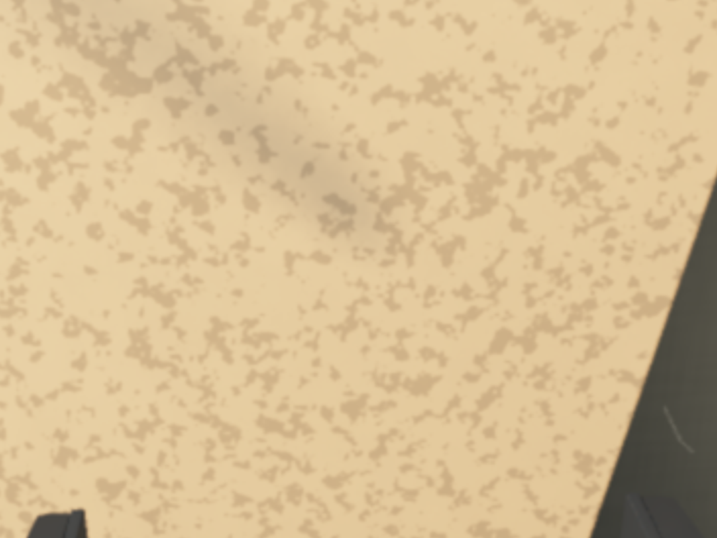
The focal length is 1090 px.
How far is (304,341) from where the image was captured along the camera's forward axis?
197 millimetres

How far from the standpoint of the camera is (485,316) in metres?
0.198

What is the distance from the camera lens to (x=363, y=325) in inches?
7.75

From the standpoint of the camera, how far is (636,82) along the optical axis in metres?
0.180

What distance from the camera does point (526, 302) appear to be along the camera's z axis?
0.197m

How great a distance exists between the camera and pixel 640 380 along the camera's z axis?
20.6 centimetres

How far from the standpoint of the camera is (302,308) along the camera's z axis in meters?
0.194

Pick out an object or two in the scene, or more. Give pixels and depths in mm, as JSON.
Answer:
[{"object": "box", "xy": [300, 178], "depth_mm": 183}]

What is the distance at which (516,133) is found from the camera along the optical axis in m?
0.182
